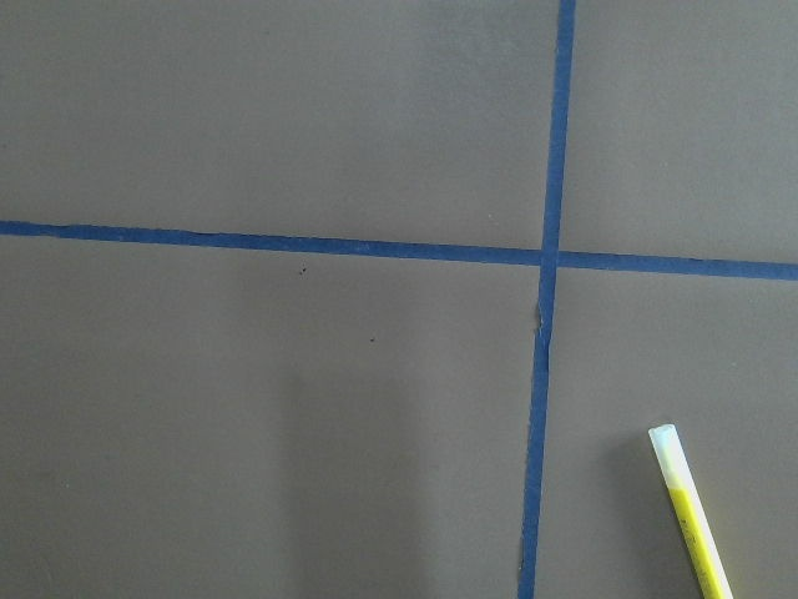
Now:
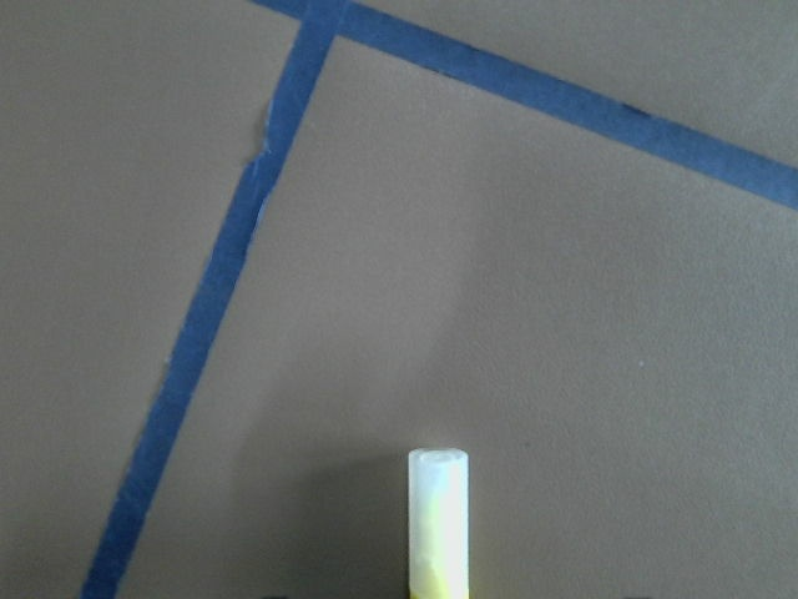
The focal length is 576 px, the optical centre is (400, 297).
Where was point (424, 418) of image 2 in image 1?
[647, 414]
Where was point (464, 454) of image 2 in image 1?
[671, 424]
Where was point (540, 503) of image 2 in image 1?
[709, 435]
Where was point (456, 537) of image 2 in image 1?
[680, 459]
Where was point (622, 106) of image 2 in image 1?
[688, 258]
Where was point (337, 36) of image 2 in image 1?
[557, 267]
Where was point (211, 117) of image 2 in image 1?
[514, 317]
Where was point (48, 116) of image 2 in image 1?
[444, 338]
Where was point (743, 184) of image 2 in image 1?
[751, 274]
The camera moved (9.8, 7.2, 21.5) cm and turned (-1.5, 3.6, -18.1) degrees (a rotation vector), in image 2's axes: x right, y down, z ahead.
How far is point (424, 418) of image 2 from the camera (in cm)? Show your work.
Match in image 1: (647, 414)
Lens distortion: small
With the camera's turn undone = (647, 414) rotated by (1.5, -3.6, 18.1) degrees = (560, 459)
Parallax in x = 560 - 424 = 136 px
Pixels from centre = 560 - 400 = 160 px
Depth = (focal length * move right - pixels from centre * move ahead) / parallax = (576 * 9.8 - 160 * 21.5) / 136 = (5644.8 - 3440) / 136 = 2204.8 / 136 = 16.2 cm
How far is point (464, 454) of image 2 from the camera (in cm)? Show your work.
Match in image 1: (671, 424)
Lens distortion: small
With the camera's turn undone = (671, 424) rotated by (1.5, -3.6, 18.1) degrees = (579, 475)
Parallax in x = 579 - 464 = 115 px
Pixels from centre = 579 - 400 = 179 px
Depth = (focal length * move right - pixels from centre * move ahead) / parallax = (576 * 9.8 - 179 * 21.5) / 115 = (5644.8 - 3848.5) / 115 = 1796.3 / 115 = 15.6 cm
